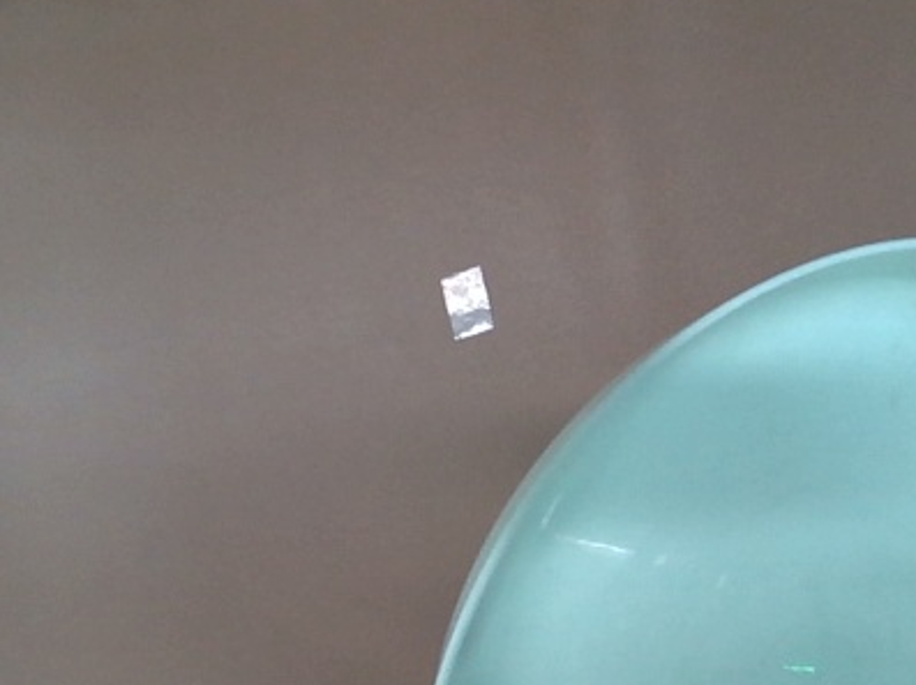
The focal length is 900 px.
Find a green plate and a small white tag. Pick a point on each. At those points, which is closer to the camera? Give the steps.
Green plate: at (827, 612), depth ≈ 17.5 cm
Small white tag: at (469, 303), depth ≈ 41.7 cm
Compare the depths: 17.5 < 41.7
Closer to the camera: green plate
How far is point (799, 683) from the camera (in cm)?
17.8
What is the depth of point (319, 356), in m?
0.48
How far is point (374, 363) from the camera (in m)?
0.46
